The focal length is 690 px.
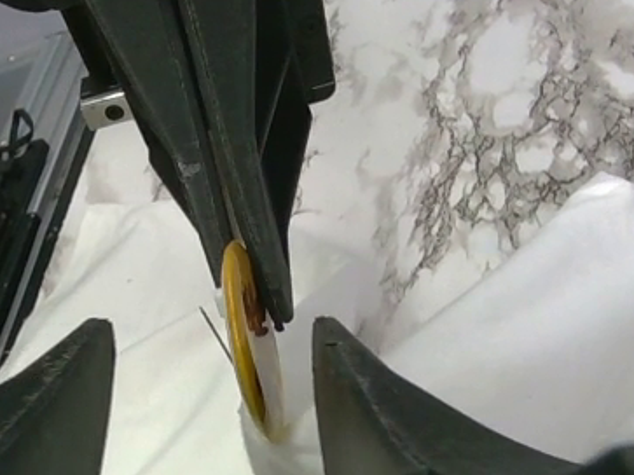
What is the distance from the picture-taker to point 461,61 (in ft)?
1.610

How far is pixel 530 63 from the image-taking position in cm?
46.6

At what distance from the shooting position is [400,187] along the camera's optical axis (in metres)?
0.440

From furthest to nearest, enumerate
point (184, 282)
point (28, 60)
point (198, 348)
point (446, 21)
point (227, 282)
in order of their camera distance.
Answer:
point (28, 60) → point (446, 21) → point (184, 282) → point (198, 348) → point (227, 282)

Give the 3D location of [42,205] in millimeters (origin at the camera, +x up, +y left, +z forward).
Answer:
(28, 239, 576)

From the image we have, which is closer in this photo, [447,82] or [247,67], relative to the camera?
[247,67]

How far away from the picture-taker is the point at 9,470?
0.077 metres

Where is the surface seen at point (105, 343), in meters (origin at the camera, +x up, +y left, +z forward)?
(-0.021, 0.042, 0.134)

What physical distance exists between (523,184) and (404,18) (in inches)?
7.94

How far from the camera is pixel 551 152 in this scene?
0.415 metres

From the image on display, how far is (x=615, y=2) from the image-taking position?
471 millimetres

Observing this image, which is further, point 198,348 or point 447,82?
point 447,82

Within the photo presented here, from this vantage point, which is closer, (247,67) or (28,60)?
(247,67)

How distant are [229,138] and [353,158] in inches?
12.69

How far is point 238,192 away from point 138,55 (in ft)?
0.125

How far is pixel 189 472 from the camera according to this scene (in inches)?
14.40

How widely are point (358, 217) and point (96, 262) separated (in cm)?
19.8

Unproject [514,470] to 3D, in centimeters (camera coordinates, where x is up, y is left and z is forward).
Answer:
(-2.3, -1.9, 7.0)

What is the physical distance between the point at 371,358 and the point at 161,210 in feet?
1.341

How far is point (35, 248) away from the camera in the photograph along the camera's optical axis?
1.780 feet

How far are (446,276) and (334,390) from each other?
28.3 centimetres

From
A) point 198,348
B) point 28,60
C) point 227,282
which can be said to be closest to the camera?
point 227,282

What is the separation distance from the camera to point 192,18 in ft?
0.492
